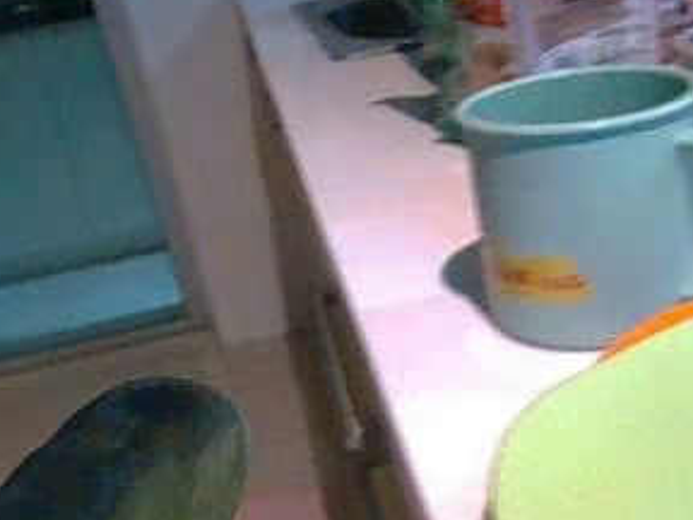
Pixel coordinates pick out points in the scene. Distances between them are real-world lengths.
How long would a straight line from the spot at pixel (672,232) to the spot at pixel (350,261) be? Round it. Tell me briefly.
They're about 17 centimetres apart.
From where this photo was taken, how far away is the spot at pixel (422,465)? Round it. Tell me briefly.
I'd say 28 centimetres.
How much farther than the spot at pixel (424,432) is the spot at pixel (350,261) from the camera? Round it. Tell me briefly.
15 centimetres.
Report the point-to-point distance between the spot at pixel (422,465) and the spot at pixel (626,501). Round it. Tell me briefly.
Straight line: 8 centimetres.
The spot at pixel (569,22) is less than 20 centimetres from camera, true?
no
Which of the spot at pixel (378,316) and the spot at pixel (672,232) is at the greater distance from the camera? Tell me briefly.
The spot at pixel (378,316) sits farther back.
